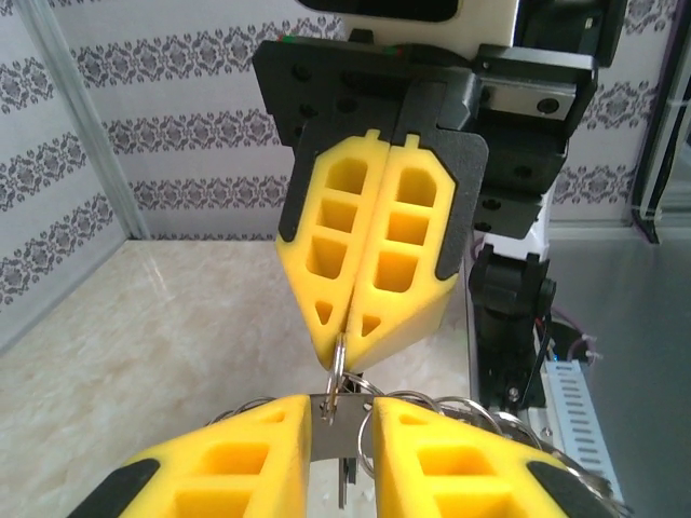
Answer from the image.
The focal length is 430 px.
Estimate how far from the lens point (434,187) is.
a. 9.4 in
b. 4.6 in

b

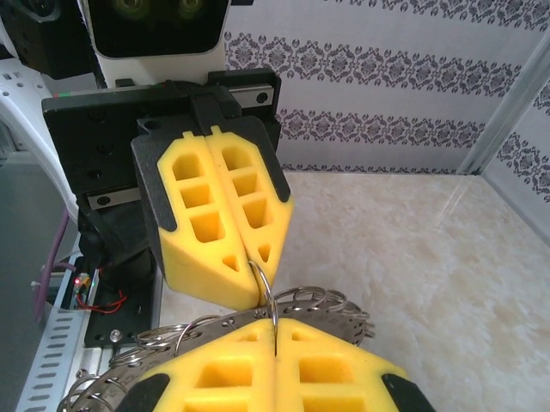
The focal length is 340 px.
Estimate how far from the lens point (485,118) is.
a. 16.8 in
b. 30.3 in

b

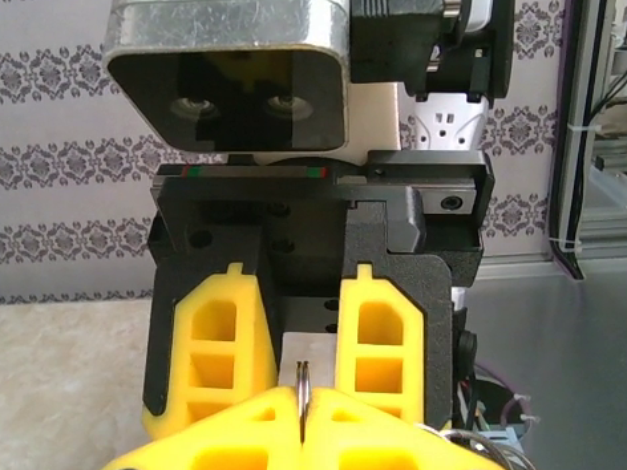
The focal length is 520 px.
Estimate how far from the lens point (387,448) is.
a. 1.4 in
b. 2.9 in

b

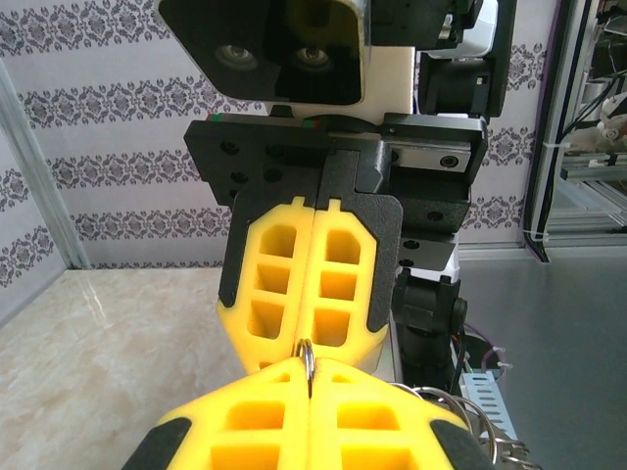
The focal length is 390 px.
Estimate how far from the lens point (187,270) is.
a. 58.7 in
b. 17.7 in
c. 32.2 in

c

